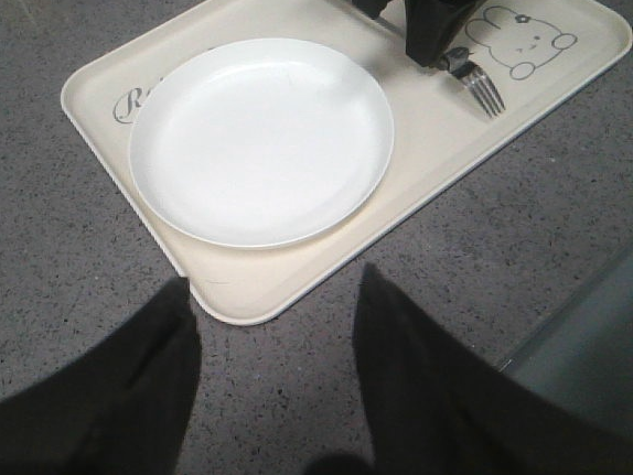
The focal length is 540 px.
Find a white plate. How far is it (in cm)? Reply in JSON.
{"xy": [261, 141], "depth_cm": 38.7}
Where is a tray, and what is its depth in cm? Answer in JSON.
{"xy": [568, 36], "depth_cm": 41.6}
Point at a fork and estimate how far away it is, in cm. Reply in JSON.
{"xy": [454, 62], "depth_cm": 39.6}
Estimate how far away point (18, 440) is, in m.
0.063
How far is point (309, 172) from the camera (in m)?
0.369
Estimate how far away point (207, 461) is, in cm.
28.0
